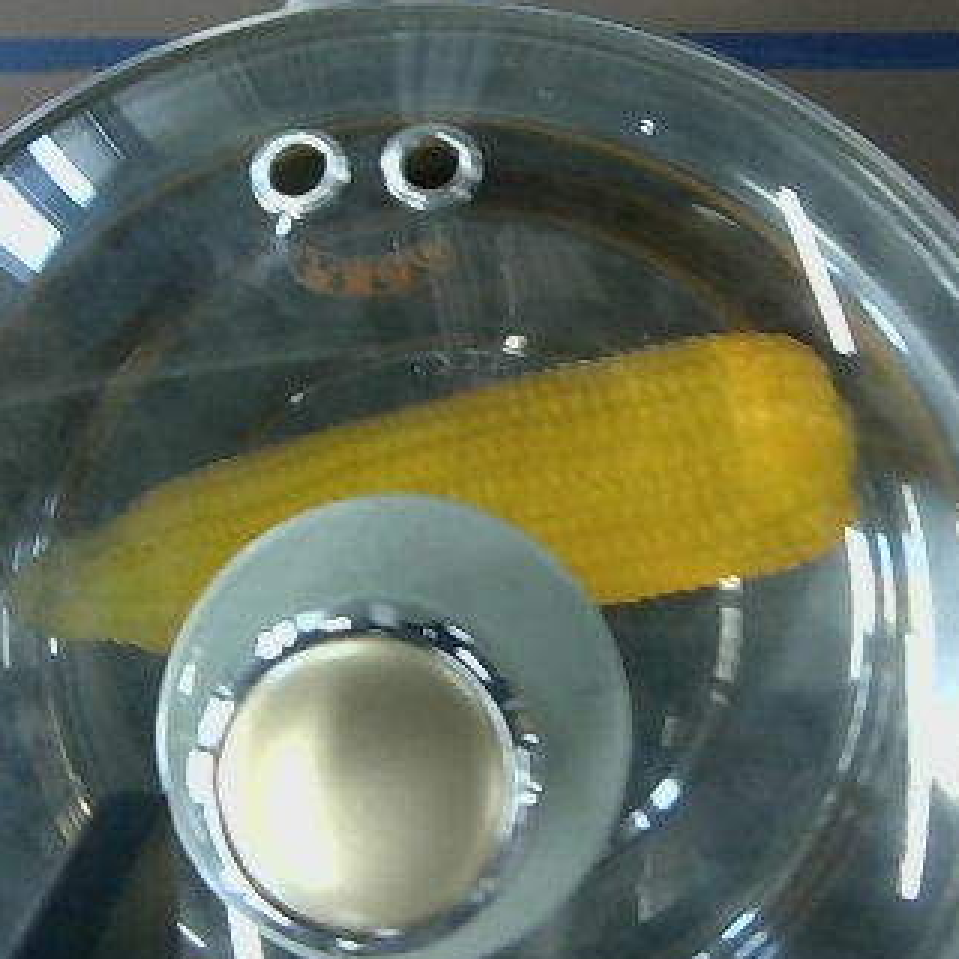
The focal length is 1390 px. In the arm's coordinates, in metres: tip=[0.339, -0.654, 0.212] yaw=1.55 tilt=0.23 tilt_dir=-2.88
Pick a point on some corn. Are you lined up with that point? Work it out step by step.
Corn: at (672, 466)
Going straight down, the gripper lands at: (587, 755)
Error right in the image: about 0.018 m
Error up in the image: about 0.040 m
Image right, in the arm's axes = (cos(yaw), sin(yaw)) = (cos(1.55), sin(1.55)) = (0.021, 1.000)
Image up, in the arm's axes = (-sin(yaw), cos(yaw)) = (-1.000, 0.021)
Move = error right * image right + error up * image up = 0.018 * (0.021, 1.000) + 0.040 * (-1.000, 0.021) = (-0.040, 0.019) m
Goal = tip + move = (0.339, -0.654) + (-0.040, 0.019) = (0.299, -0.635) m
Length of the move = sqrt((-0.040)^2 + 0.019^2) = 0.044 m
Lined up (within 0.02 m)? 0.044 >= 0.02, so no
